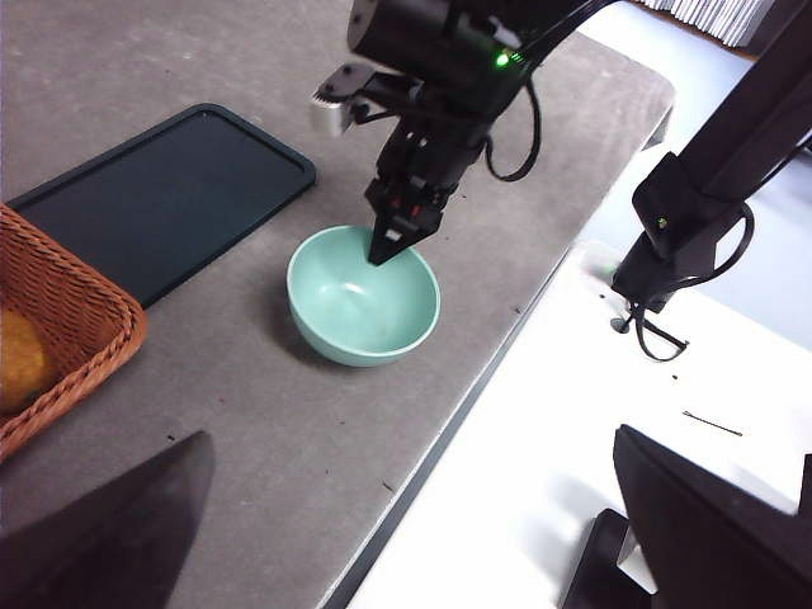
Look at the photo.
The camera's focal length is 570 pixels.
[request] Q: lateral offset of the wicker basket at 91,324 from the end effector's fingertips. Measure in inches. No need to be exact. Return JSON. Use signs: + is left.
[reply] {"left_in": 9}
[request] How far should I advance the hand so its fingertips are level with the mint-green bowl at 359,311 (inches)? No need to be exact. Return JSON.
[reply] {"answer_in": 14}
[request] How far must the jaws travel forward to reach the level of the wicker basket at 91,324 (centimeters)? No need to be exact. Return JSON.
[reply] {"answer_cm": 28}
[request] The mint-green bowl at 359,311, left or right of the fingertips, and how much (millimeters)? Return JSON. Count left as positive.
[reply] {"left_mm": 50}
